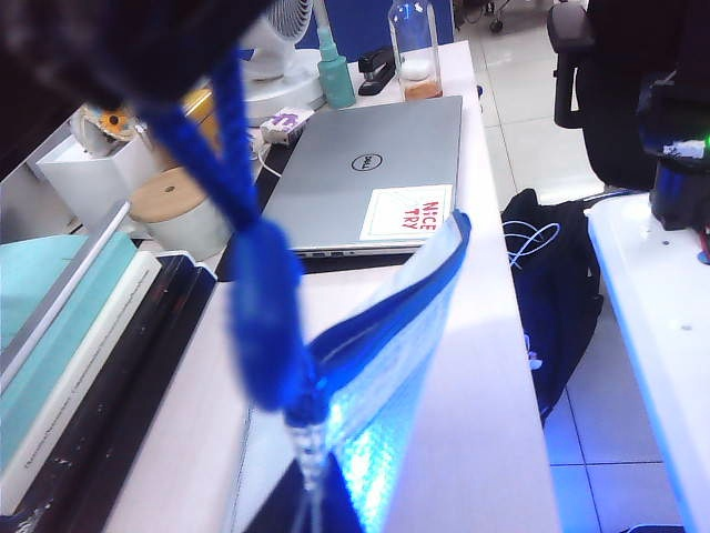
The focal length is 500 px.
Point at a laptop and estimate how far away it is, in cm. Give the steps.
Pixel: (366, 188)
Opposite edges: (275, 186), (456, 172)
Apparent span = √((456 − 275)² + (186 − 172)²) = 182 px
Real span ≈ 22.6 cm
Distance = focal length × real span ÷ apparent span = 500 × 22.6 ÷ 182 = 62.1 cm
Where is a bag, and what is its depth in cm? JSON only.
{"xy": [553, 260], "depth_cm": 115.0}
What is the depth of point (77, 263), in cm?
46.1
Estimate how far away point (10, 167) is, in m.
0.450
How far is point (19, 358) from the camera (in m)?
0.379
